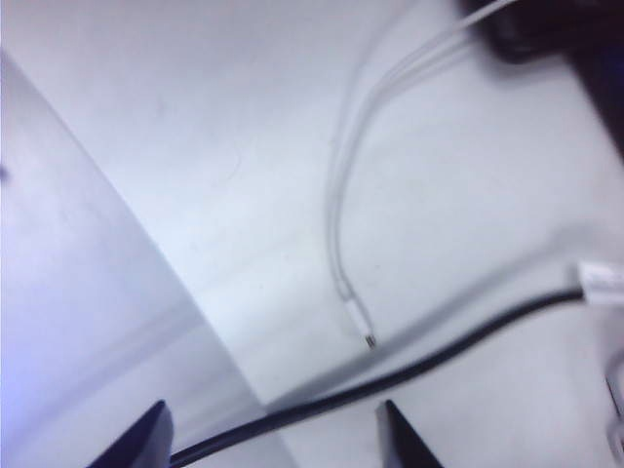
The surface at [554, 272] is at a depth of 241 mm.
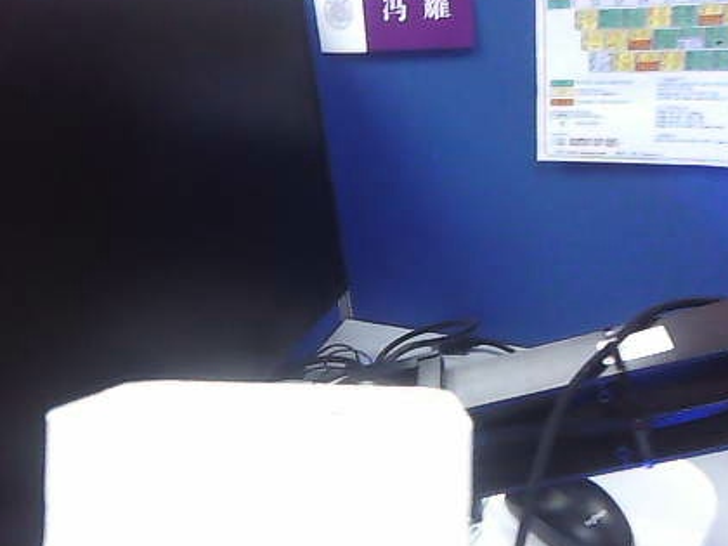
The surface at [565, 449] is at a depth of 328 mm.
